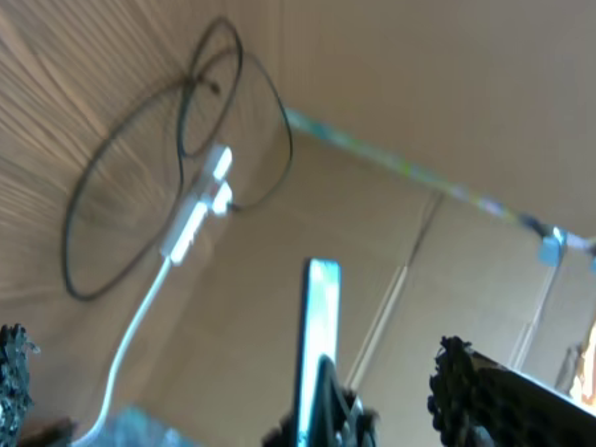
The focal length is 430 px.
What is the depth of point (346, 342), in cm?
102.3
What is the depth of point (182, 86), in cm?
51.0
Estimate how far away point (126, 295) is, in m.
0.65
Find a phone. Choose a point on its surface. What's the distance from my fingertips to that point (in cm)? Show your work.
Where the fingertips would meet: at (232, 361), depth ≈ 9.5 cm
Phone: at (322, 272), depth ≈ 38.0 cm
Forward = object depth − fingertip depth = 38.0 − 9.5 = 28.5 cm
Right of the fingertips ≈ 7.6 cm
Down from the fingertips ≈ 2.2 cm
Total distance = √(forward² + right² + down²) = √(28.5² + 7.6² + 2.2²) = 29.6 cm
